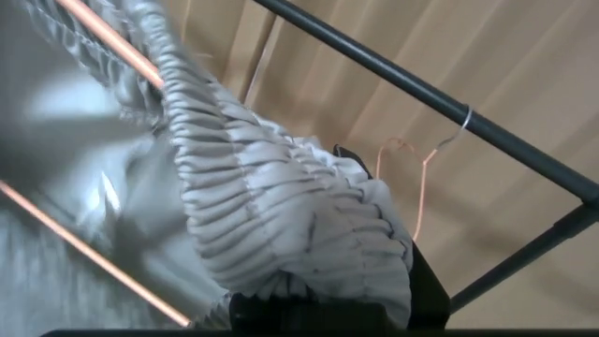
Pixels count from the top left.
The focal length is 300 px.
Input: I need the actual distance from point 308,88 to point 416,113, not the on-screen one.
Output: 22.6 centimetres
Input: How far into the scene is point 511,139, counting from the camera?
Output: 33.8 centimetres
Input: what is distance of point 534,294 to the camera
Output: 68.5 centimetres
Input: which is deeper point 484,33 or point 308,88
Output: point 308,88
